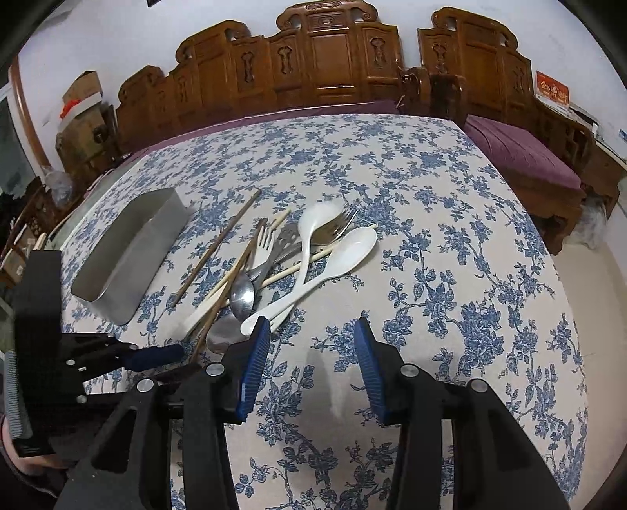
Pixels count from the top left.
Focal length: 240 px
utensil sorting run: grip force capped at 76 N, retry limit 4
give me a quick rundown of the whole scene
A table covered in a blue and white floral cloth has a pile of spoons, forks and chopsticks on it, with an empty grey metal tray to the left. Black gripper fingers with blue tips reach in from the bottom. Carved wooden seating with purple cushions sits behind the table against a white wall.
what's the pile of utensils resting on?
The utensils are on a white tablecloth with a blue floral print.
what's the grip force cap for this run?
76 N
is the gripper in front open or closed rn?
Open, jaws apart
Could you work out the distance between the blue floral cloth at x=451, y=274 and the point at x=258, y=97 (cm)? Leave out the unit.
135.5
